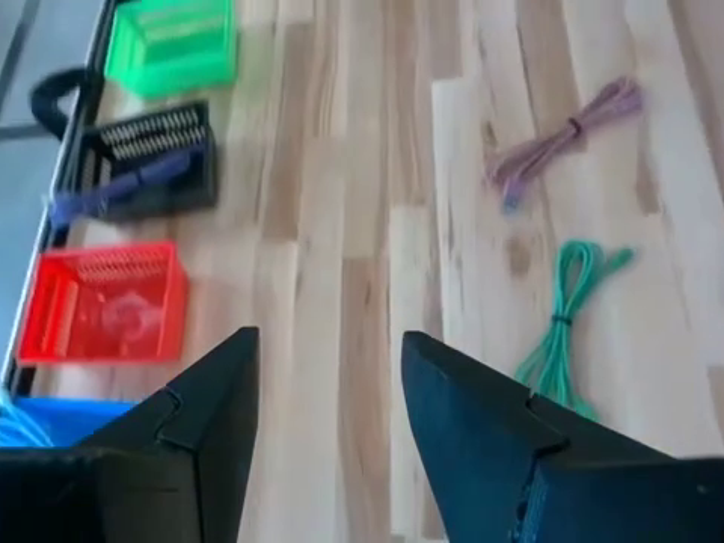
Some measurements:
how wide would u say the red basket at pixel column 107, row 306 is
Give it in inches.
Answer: Maybe 6.0 in.
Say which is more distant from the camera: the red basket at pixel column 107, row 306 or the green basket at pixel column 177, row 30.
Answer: Looks like the green basket.
